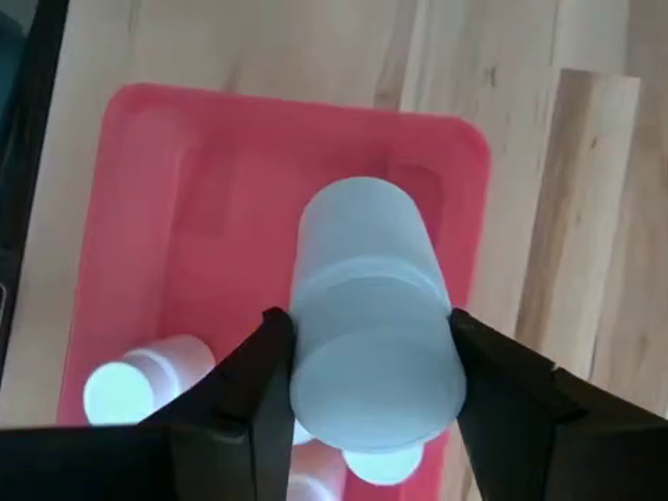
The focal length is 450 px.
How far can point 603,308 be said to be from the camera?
252mm

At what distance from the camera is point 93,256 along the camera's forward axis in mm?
226

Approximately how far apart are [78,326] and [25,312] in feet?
0.350

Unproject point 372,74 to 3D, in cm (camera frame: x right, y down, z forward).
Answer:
(2.3, -10.7, 27.3)

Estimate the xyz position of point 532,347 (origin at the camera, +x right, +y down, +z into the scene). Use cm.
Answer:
(11.4, 5.5, 25.7)

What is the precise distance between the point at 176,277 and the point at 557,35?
27.1 centimetres

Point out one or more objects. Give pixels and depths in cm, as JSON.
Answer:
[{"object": "white pill bottle", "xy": [370, 306], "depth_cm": 8.9}]

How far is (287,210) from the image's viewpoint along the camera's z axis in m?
0.276

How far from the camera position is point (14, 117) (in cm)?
30.0

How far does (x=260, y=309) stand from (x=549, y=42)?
232 mm

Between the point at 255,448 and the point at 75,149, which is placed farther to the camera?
the point at 75,149

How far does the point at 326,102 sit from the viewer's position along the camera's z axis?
0.276 m

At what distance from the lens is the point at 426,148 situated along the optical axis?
0.267 m

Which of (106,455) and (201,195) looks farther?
(201,195)

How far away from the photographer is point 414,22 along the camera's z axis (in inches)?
10.66

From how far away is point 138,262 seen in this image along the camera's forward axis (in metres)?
0.277

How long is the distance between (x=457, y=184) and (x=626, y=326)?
0.124m

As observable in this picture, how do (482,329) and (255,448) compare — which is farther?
(482,329)
